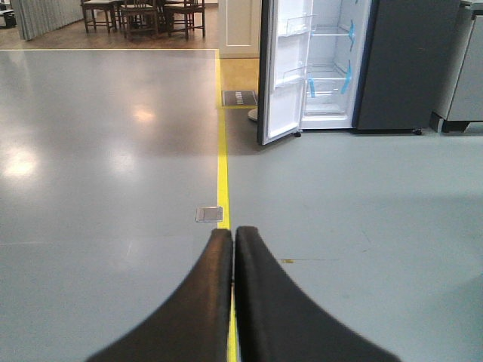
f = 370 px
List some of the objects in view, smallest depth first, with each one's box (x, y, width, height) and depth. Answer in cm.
1. black refrigerator: [257, 0, 203, 146], 232.3 cm
2. stainless steel appliance: [432, 0, 51, 132], 241.0 cm

